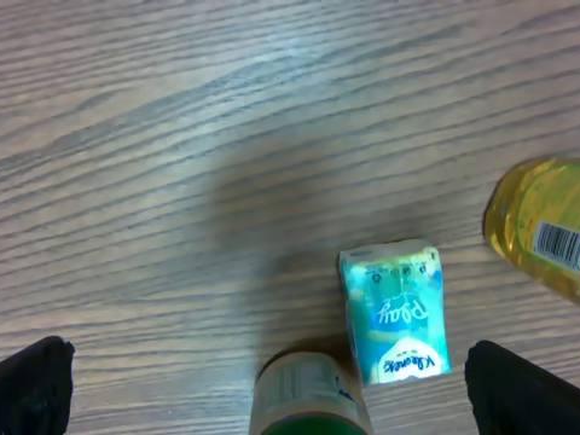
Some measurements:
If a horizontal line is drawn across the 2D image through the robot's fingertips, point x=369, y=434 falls below it.
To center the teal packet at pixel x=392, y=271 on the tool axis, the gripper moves 58 mm to the right and 39 mm down.
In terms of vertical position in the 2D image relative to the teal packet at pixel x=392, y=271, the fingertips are further down.
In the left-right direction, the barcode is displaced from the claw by 120 mm to the right.
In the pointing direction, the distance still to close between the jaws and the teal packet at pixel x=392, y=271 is 101 mm.
